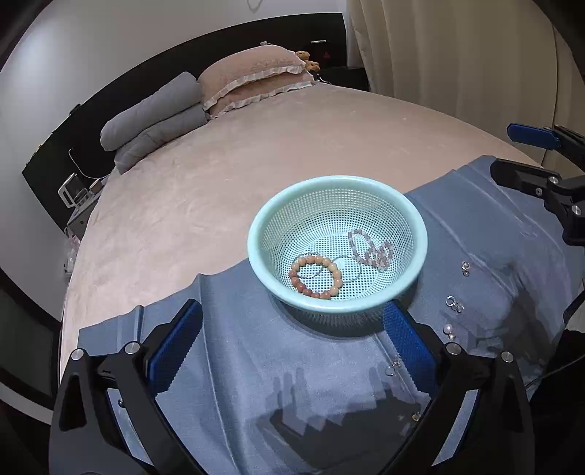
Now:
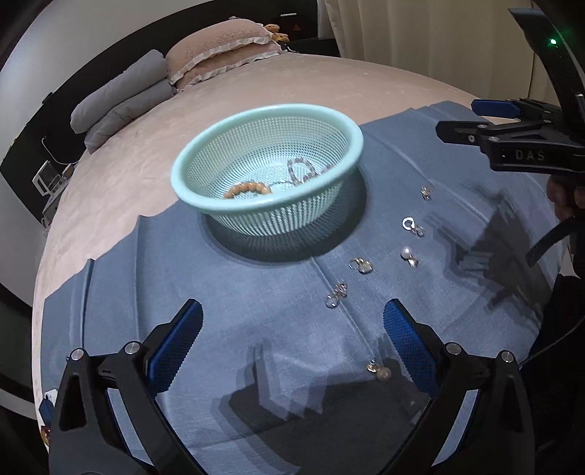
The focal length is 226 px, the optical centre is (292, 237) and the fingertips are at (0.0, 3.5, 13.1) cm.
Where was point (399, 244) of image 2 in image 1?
[442, 320]
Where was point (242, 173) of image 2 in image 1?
[304, 241]
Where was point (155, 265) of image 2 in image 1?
[225, 328]
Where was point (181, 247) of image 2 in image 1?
[251, 315]
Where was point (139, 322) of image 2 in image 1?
[214, 383]
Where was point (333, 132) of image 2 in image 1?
[395, 214]
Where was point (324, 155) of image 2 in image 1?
[382, 230]
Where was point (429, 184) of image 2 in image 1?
[468, 259]
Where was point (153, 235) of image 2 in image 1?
[217, 296]
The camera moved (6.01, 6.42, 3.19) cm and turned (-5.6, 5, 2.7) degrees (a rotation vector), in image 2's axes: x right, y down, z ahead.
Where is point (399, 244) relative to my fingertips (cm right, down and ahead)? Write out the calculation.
Match in image 1: (442, 320)
Lens distortion: too large to triangulate
Estimated depth ≈ 21.1 cm
Right of the camera ≈ 10.9 cm
Down from the camera ≈ 0.6 cm
From the fingertips = (right, down, depth) − fingertips = (10.9, 0.6, 21.1) − (0.0, 3.5, 13.1) = (10.9, -2.9, 8.0) cm
Between the fingers? no
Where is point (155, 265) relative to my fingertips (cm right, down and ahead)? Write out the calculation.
Match in image 1: (225, 328)
Lens distortion: too large to triangulate
Estimated depth ≈ 23.7 cm
Right of the camera ≈ -16.5 cm
Down from the camera ≈ 3.3 cm
From the fingertips = (right, down, depth) − fingertips = (-16.5, 3.3, 23.7) − (0.0, 3.5, 13.1) = (-16.5, -0.2, 10.6) cm
Between the fingers? no
